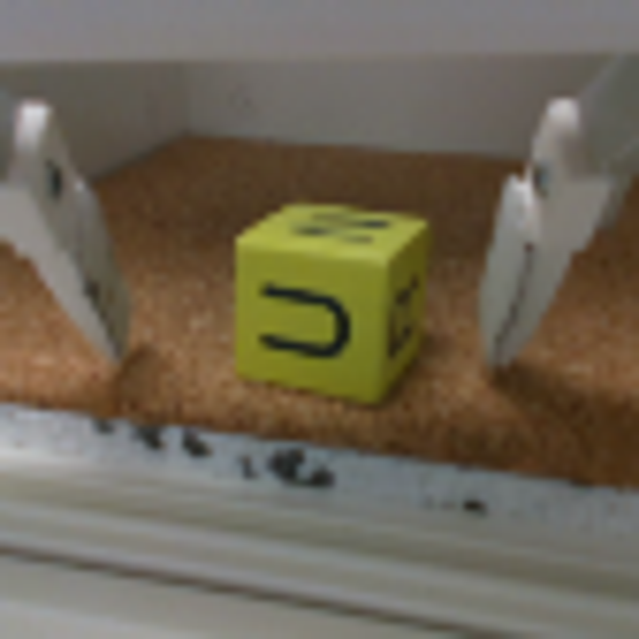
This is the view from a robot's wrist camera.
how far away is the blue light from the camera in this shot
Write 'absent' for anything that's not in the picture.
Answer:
absent
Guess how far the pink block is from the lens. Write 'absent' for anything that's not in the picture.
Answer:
absent
camera to the small yellow cube distance pls
Write 'absent' for anything that's not in the picture.
Answer:
15.4 cm
Please report the distance between the lens and the spot at pixel (384, 452).
Answer:
14.9 cm
